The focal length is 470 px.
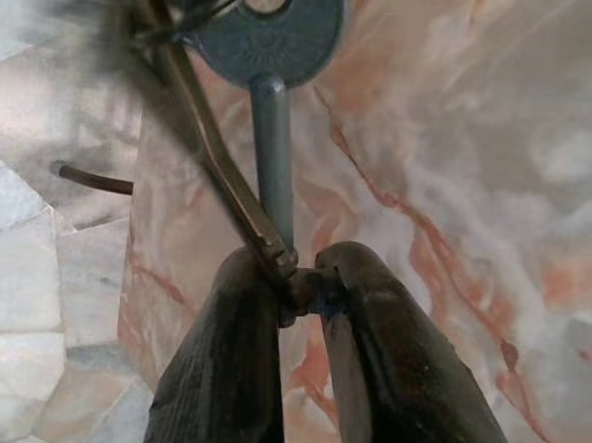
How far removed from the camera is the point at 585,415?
8.38 inches

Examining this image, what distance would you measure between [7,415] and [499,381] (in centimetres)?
91.3

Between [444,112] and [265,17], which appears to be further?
[444,112]

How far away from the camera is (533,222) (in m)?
0.23

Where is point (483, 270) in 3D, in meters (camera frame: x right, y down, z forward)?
(0.099, 0.026, 0.248)

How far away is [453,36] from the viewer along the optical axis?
0.856ft

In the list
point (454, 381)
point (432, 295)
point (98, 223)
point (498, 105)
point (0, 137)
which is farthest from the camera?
point (98, 223)

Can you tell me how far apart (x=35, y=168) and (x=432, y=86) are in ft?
2.23

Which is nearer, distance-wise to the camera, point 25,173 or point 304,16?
point 304,16

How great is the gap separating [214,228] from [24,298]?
1.745 feet

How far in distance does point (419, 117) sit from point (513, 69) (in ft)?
0.18

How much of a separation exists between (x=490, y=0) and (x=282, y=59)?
211 millimetres

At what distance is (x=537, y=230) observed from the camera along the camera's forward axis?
228 millimetres

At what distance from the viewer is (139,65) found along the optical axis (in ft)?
0.27

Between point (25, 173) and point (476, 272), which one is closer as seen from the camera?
point (476, 272)

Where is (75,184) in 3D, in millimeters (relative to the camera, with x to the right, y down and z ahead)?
(-375, -63, 772)

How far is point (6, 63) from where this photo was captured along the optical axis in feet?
2.19

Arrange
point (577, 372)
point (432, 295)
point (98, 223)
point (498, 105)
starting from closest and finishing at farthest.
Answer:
1. point (577, 372)
2. point (498, 105)
3. point (432, 295)
4. point (98, 223)

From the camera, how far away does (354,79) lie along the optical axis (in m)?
0.32

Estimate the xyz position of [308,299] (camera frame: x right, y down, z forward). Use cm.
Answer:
(0.2, 1.4, 8.5)

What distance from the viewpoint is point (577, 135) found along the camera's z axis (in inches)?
8.48

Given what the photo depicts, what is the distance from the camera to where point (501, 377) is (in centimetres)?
24.1

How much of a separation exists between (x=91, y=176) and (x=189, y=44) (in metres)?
0.68
